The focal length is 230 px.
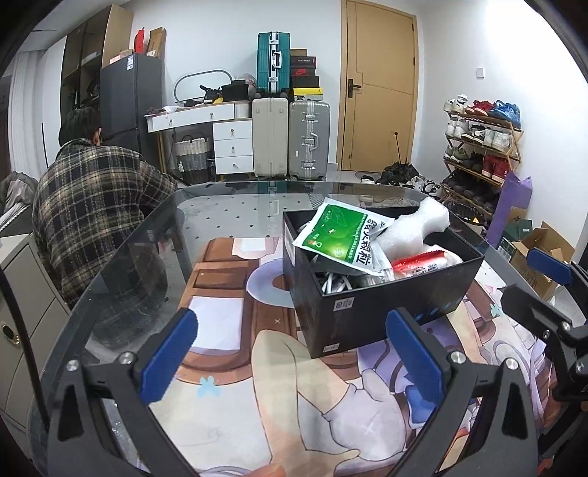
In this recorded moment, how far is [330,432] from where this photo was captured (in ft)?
0.362

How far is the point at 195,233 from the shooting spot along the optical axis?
0.341 metres

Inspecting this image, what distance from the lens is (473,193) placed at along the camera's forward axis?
4.004 feet

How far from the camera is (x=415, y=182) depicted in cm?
183.0

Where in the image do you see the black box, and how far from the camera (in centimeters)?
(371,312), 14.5 centimeters

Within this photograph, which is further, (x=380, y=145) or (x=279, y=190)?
(x=380, y=145)

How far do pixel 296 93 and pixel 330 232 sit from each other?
191.2 centimetres

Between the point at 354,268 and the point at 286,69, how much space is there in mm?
1959

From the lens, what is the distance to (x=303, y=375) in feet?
0.495

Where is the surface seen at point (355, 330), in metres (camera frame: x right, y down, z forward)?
(0.047, 0.063, 0.153)

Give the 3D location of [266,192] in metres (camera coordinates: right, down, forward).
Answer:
(-0.061, -0.121, 0.520)

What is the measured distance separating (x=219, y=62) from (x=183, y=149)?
0.975 m

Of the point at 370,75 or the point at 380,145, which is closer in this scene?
the point at 370,75

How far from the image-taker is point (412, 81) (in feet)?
5.833

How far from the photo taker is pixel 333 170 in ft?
7.687

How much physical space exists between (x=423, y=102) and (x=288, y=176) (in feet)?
6.026

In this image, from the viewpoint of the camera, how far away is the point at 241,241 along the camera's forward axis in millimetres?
309
